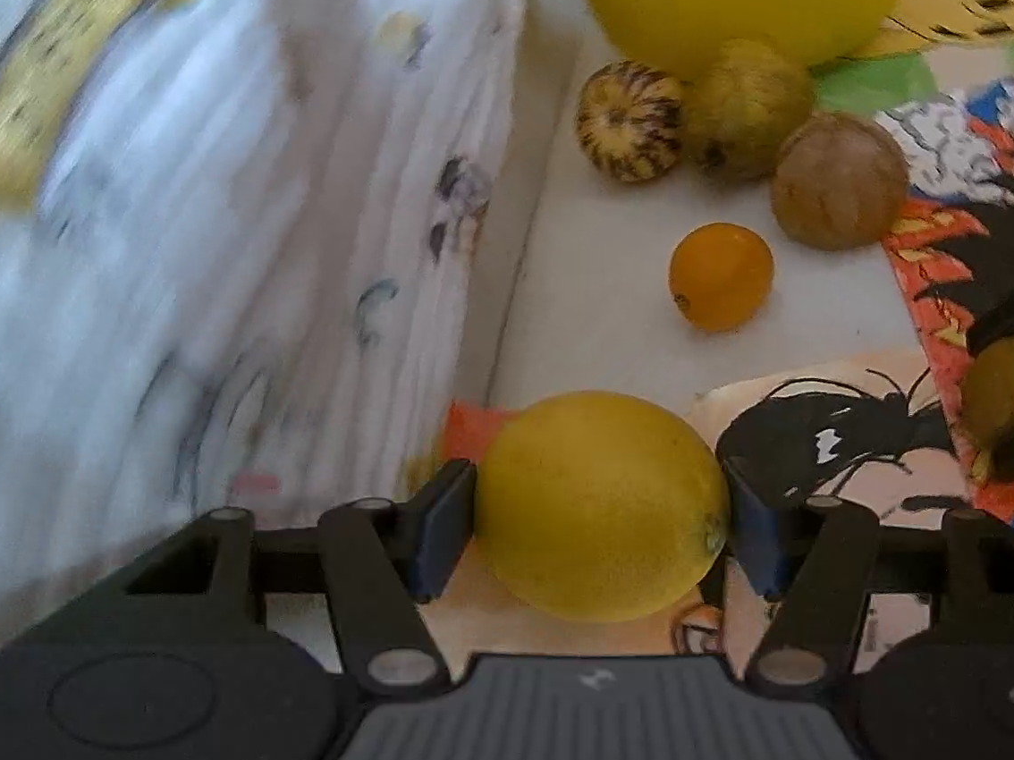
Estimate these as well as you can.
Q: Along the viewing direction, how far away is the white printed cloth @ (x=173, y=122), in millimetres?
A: 76 mm
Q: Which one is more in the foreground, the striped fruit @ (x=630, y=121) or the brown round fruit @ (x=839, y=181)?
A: the brown round fruit
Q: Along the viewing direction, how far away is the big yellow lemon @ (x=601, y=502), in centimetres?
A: 12.5 cm
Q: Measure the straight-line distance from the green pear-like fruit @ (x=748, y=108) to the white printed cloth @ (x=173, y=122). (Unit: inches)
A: 7.8 in
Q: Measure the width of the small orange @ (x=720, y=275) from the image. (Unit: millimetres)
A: 33 mm
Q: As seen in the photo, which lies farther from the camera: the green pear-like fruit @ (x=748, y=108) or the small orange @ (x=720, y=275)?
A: the green pear-like fruit
